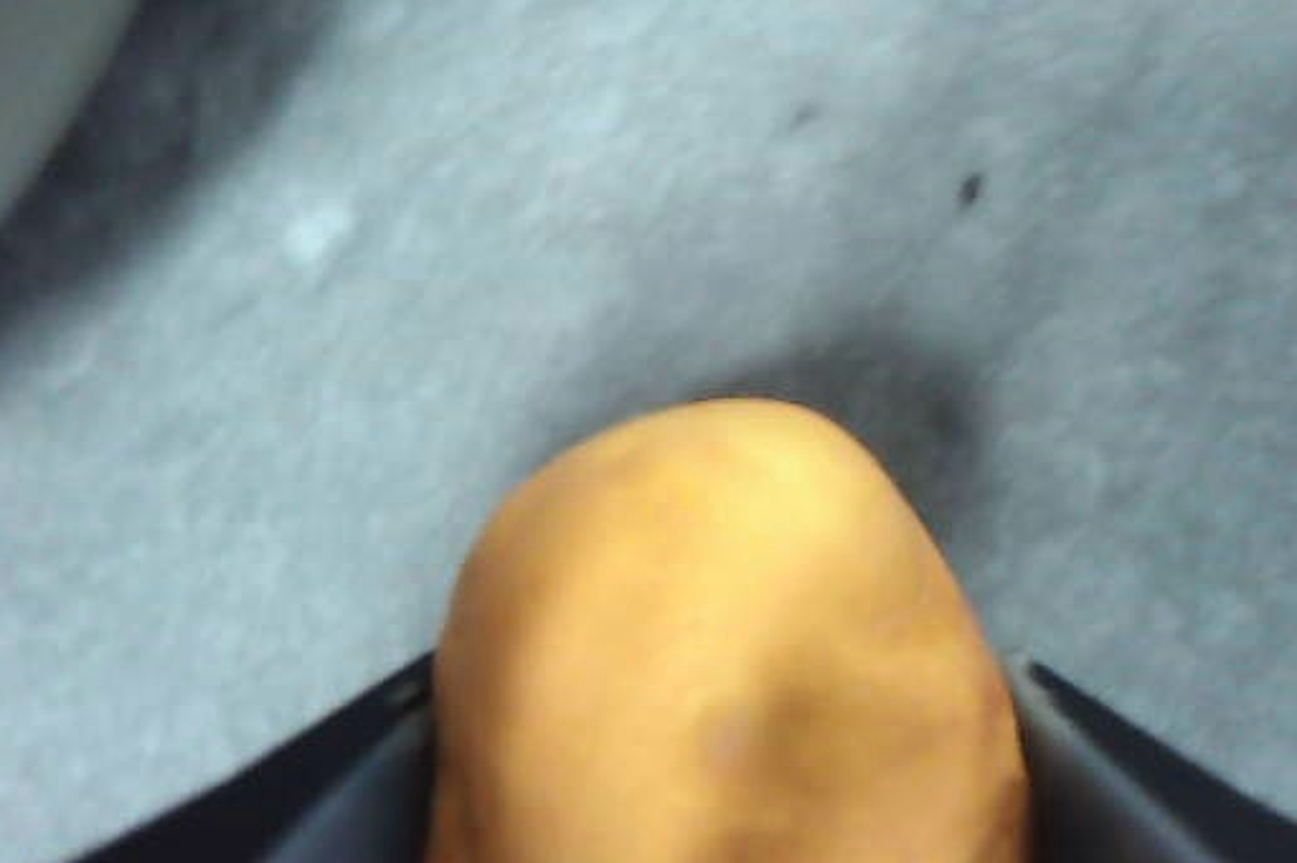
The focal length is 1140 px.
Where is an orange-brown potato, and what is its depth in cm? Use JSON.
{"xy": [727, 734], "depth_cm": 8.9}
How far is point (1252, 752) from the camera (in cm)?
15.3
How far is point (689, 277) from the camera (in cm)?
15.5
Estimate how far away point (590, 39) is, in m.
0.155
